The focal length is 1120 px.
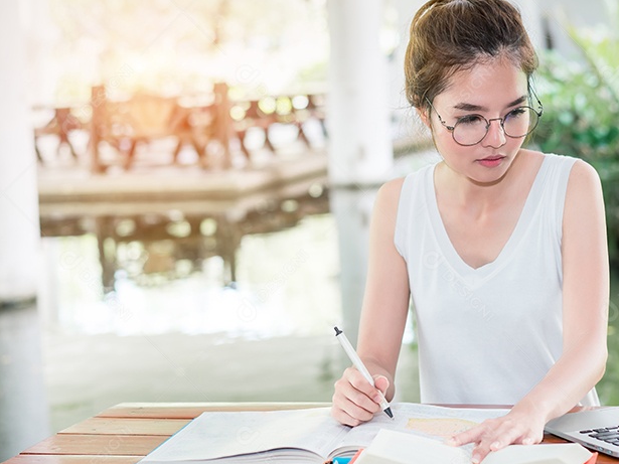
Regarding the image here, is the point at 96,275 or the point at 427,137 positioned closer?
the point at 427,137

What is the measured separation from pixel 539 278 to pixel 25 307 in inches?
190

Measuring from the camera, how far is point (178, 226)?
9312mm

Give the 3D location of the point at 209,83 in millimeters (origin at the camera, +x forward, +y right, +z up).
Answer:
(20988, -1860, 2786)

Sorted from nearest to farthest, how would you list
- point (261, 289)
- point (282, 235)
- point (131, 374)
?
point (131, 374), point (261, 289), point (282, 235)

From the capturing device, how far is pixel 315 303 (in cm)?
608

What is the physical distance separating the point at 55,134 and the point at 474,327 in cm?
1121

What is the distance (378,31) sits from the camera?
10.6m

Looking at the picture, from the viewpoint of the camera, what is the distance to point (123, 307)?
6.23 meters

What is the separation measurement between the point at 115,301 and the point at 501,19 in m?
4.78

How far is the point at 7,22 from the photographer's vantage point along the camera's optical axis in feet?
20.4

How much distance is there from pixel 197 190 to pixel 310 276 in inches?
169

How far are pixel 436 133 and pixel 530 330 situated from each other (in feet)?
1.30

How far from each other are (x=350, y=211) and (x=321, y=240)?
140cm

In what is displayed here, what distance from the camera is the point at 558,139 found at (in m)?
6.68

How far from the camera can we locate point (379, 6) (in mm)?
10731

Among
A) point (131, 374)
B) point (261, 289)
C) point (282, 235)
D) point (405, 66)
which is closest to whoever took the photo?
point (405, 66)

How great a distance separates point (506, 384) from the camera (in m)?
2.04

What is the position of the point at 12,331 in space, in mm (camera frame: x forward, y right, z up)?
(5830, -1514, -507)

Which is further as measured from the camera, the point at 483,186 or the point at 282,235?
the point at 282,235

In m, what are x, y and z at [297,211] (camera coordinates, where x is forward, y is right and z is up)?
(9.85, -0.10, 0.18)

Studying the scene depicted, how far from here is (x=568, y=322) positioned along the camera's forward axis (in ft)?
6.20

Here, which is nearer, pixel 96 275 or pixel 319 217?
pixel 96 275
